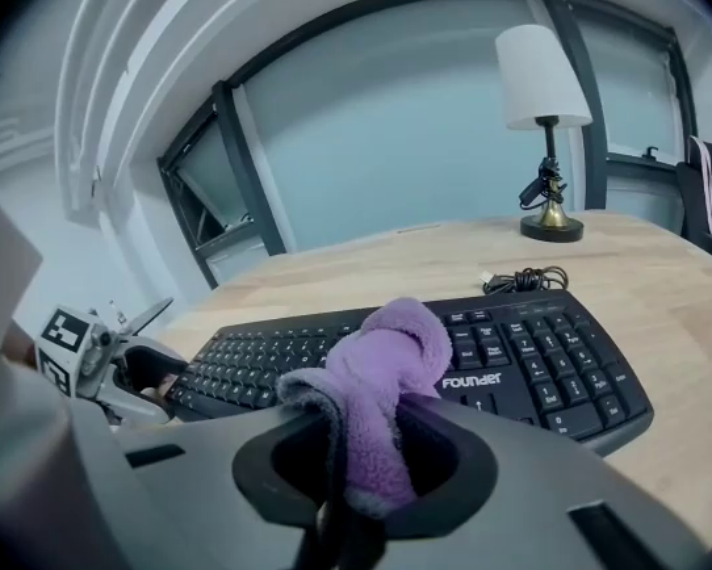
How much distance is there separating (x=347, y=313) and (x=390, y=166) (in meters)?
0.836

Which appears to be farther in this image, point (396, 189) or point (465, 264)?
point (396, 189)

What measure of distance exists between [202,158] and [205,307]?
1352mm

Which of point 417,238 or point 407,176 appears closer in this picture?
point 417,238

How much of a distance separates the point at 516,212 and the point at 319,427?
3.400 feet

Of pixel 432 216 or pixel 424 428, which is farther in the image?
pixel 432 216

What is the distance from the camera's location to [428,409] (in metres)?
0.072

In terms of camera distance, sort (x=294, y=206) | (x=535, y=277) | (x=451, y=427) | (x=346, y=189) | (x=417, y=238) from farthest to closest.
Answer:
(x=294, y=206)
(x=346, y=189)
(x=417, y=238)
(x=535, y=277)
(x=451, y=427)

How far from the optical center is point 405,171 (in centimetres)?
79.3

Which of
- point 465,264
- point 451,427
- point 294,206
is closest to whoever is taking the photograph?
point 451,427

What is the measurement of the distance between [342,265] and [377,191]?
0.615 metres

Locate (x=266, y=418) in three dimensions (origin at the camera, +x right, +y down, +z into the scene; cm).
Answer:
(-3.6, 5.2, 6.6)

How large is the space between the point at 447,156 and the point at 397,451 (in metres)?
0.955

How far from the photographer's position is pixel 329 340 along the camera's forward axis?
0.170 m

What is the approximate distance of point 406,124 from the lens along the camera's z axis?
692 mm

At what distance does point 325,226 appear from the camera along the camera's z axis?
105.6 centimetres

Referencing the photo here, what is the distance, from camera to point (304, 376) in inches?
3.16

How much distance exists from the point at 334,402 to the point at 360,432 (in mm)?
18

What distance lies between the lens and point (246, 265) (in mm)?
1377

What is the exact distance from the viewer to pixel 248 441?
0.050 m

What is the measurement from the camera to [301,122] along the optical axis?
813 mm

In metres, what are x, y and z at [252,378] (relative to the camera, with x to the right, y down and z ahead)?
(-0.092, 0.082, 0.155)

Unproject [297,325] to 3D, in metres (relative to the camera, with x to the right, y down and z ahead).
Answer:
(-0.064, 0.043, 0.209)
